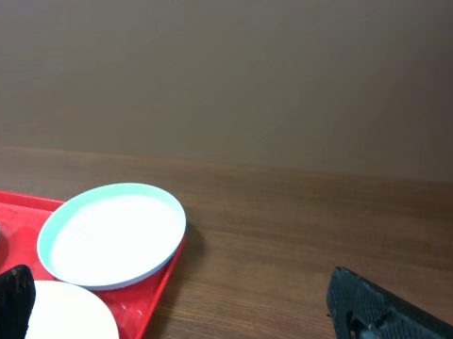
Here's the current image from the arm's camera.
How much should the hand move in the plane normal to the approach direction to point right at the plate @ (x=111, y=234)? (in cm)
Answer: 9.4 cm left and 17.9 cm down
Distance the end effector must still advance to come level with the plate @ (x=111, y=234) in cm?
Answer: About 26.2 cm
